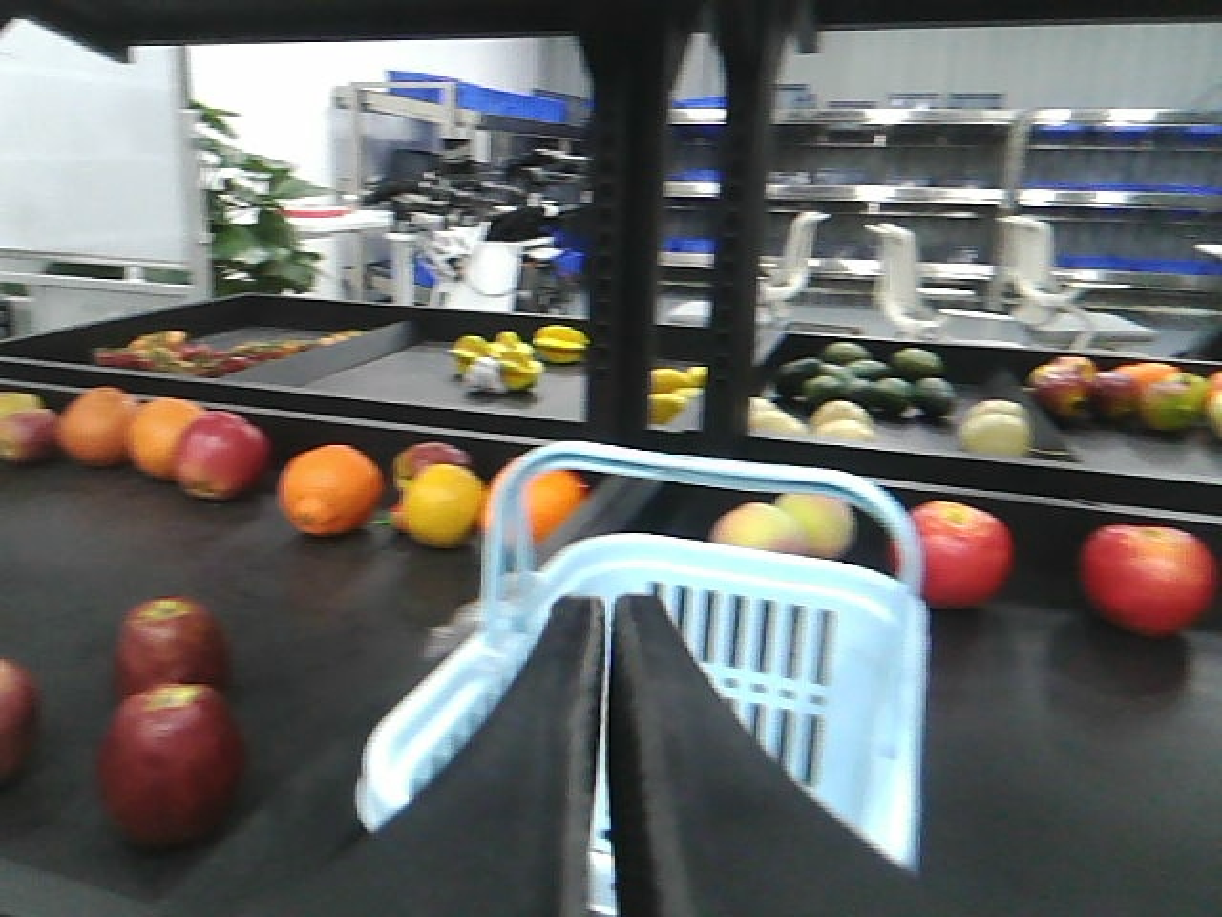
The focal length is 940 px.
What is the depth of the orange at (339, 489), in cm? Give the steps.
Real size ~ 9.9 cm
Opposite edges: (277, 489), (382, 489)
Size in the image = 382 - 277 = 105 px
Distance from the camera = focal length * real size / size in the image = 940 * 9.9 / 105 = 88.6 cm
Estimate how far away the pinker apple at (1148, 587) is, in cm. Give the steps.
Real size ~ 8.8 cm
Opposite edges: (1148, 526), (1148, 635)
Size in the image = 635 - 526 = 109 px
Distance from the camera = focal length * real size / size in the image = 940 * 8.8 / 109 = 75.9 cm
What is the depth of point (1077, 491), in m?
0.97
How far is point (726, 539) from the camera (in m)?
0.82
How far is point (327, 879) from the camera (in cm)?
6.1
